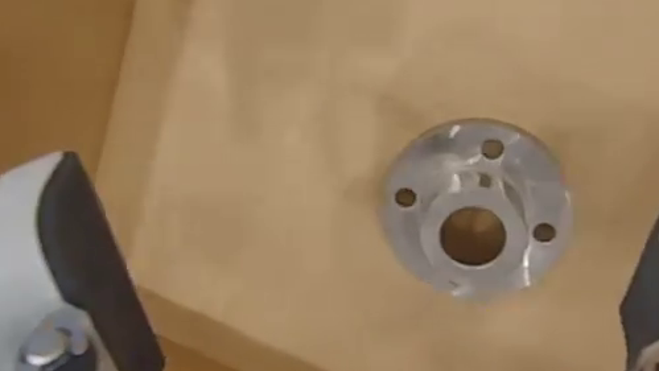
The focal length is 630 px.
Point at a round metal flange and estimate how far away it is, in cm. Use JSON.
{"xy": [472, 226], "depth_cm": 19.6}
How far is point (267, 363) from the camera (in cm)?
23.3
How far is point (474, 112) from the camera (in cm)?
19.1
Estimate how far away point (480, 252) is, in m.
0.196
